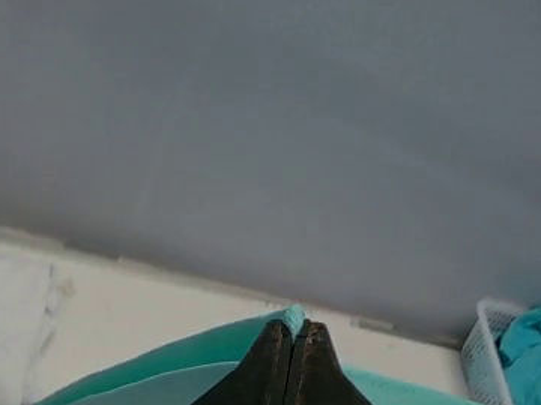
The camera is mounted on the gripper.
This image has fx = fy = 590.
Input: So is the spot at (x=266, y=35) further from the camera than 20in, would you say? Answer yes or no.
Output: yes
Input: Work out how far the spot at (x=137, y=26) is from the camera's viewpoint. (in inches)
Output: 25.0in.
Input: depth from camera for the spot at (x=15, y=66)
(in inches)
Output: Estimated at 26.1in.
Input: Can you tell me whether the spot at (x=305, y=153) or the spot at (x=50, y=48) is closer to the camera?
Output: Pretty sure it's the spot at (x=50, y=48).
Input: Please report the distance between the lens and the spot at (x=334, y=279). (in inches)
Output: 35.8in from the camera.
